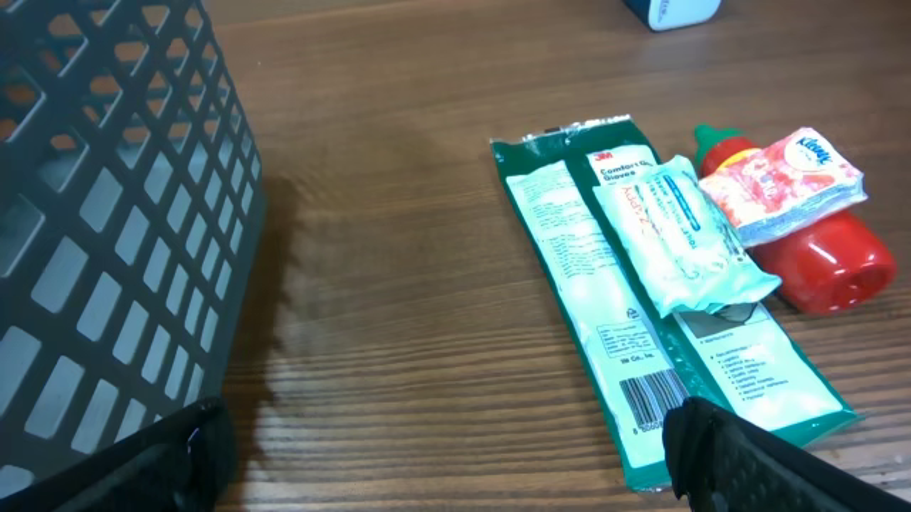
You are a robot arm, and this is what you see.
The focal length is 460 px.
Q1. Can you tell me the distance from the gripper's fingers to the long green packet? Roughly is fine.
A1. 25 centimeters

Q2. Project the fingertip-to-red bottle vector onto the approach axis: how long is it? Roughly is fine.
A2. 17 centimeters

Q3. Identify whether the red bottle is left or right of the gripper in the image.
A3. right

